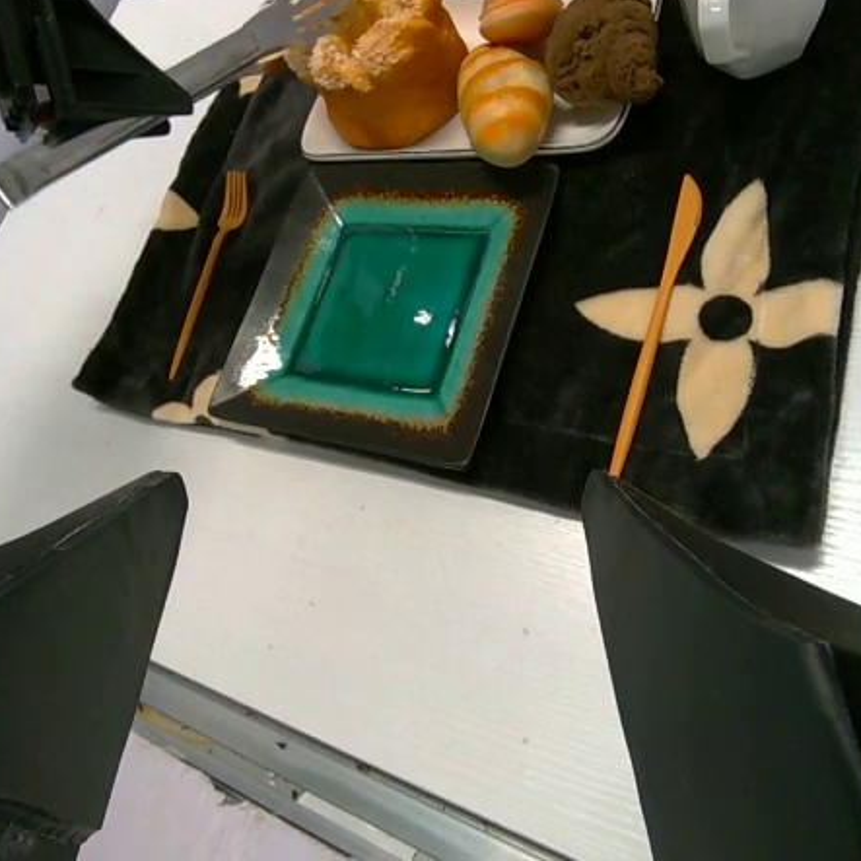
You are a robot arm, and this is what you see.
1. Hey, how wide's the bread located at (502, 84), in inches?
My estimate is 2.3 inches.
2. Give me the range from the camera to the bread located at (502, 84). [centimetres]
Roughly 47.0 centimetres from the viewpoint.
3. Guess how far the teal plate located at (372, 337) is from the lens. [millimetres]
The teal plate located at (372, 337) sits about 507 millimetres away.
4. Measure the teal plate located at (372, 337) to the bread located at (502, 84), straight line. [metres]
About 0.178 metres, straight-line.
